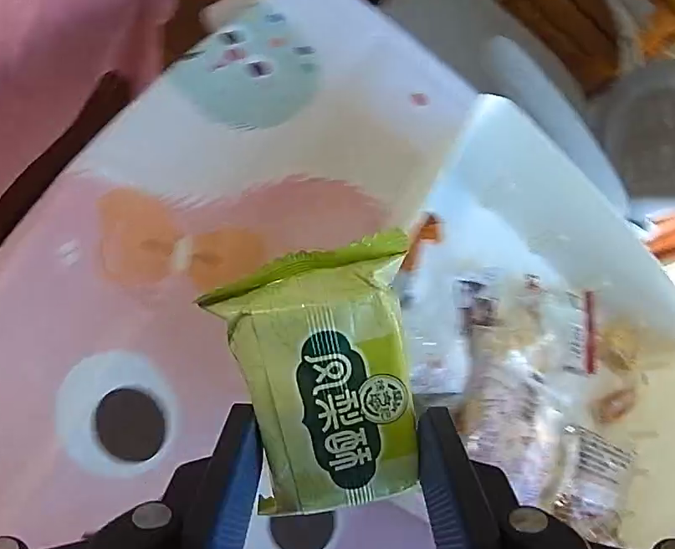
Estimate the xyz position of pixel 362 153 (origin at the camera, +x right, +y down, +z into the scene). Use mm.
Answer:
(18, -88, 369)

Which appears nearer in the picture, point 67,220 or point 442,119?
point 67,220

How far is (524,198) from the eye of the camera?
0.376m

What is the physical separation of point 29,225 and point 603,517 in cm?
43.5

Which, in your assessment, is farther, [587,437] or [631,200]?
[631,200]

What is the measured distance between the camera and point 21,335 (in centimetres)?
24.3

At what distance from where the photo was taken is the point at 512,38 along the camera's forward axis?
2.756ft

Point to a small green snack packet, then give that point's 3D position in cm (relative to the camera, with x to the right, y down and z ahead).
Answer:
(328, 387), at (-0.2, 2.4, 10.8)

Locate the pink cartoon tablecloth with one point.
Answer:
(18, 479)

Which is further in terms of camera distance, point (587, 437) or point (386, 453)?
point (587, 437)

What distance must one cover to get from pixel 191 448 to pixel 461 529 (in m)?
0.221

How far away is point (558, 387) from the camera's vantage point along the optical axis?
0.385 metres

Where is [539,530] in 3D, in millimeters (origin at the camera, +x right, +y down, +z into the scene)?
(33, 41, 71)

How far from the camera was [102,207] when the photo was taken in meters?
0.282

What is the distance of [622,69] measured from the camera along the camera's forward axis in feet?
2.681

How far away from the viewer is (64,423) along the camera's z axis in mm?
240

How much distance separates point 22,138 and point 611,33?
1031mm

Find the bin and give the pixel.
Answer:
[612, 228]

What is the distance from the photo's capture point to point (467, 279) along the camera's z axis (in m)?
0.373

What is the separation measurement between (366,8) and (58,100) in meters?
0.357
